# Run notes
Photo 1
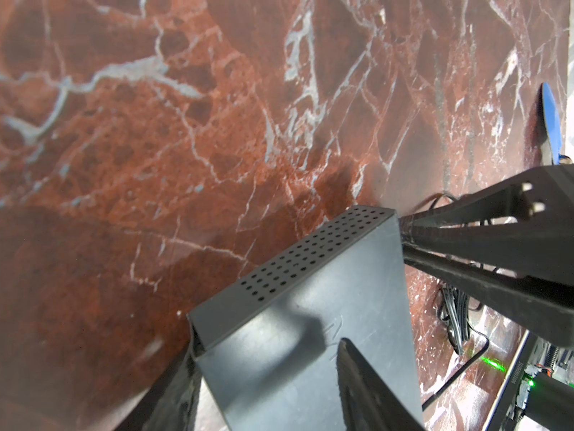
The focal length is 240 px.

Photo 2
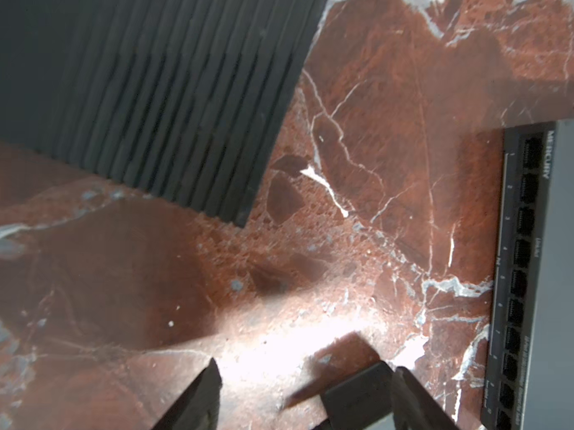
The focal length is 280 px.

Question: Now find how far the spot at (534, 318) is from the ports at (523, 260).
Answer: around 2.6 cm

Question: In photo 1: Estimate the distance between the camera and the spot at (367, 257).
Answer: around 10.8 cm

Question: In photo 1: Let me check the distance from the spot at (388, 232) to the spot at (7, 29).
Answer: around 14.0 cm

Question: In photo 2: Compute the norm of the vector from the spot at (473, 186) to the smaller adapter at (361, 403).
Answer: around 10.7 cm

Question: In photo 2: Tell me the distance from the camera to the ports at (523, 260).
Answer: around 12.9 cm

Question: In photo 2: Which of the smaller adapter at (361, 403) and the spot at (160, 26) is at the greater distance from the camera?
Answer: the smaller adapter at (361, 403)

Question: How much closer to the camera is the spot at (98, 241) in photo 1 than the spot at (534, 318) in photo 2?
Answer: 5.0 cm

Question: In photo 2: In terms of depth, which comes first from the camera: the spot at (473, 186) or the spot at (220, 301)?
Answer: the spot at (220, 301)

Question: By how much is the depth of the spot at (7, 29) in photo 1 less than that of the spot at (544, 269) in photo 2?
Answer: 6.3 cm

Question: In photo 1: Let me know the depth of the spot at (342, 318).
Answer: around 10.4 cm

